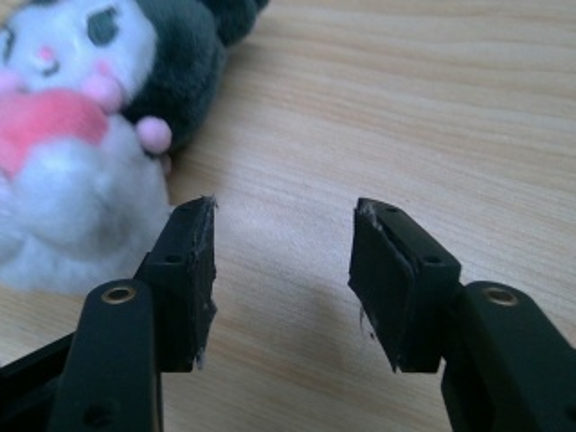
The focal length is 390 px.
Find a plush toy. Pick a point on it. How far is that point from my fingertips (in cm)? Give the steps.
Where the fingertips would meet: at (282, 238), depth ≈ 11.2 cm
Plush toy: at (44, 207), depth ≈ 7.8 cm
Ahead = object depth - fingertip depth = 7.8 - 11.2 = -3.4 cm
Right of the fingertips ≈ -5.0 cm
Down from the fingertips ≈ -0.8 cm
Total distance = √(ahead² + right² + down²) = √((-3.4)² + (-5.0)² + (-0.8)²) = 6.1 cm
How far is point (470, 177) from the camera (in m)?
0.139
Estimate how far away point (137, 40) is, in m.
0.102
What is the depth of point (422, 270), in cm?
6.9
